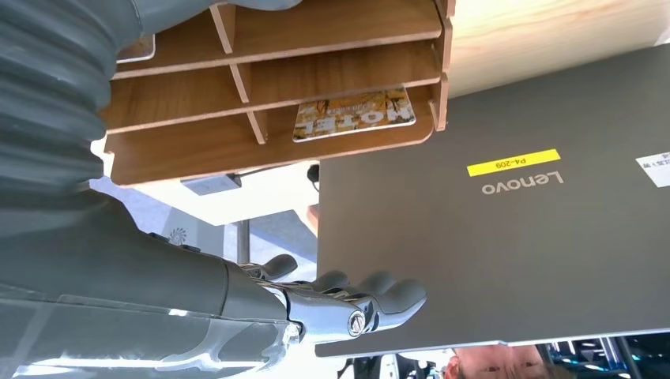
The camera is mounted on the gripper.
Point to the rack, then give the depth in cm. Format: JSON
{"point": [269, 78], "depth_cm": 17.4}

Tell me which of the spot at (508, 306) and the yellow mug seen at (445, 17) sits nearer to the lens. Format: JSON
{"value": null}

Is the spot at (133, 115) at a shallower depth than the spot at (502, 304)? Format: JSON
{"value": true}

